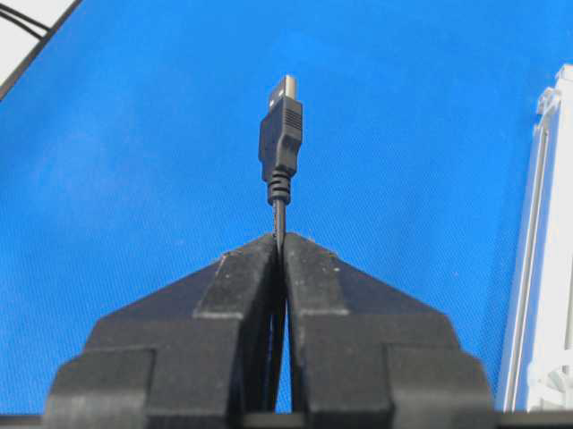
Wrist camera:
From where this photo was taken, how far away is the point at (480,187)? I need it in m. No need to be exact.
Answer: 0.28
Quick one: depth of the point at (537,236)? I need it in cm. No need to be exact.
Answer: 25
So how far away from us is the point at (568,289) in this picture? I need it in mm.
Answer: 227
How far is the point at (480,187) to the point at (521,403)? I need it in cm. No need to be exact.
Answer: 11
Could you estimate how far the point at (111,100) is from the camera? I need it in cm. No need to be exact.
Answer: 29
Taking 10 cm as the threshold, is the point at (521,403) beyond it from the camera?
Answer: yes
